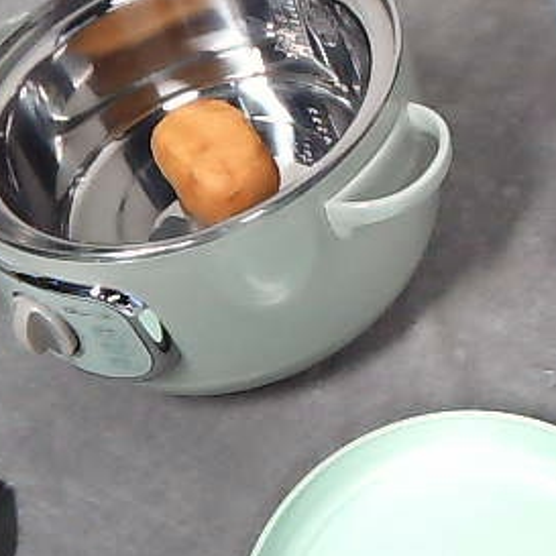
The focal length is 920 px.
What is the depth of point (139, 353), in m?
0.434
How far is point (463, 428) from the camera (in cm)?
44.0
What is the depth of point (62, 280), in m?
0.416
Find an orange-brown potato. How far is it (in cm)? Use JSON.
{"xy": [208, 147], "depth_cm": 48.0}
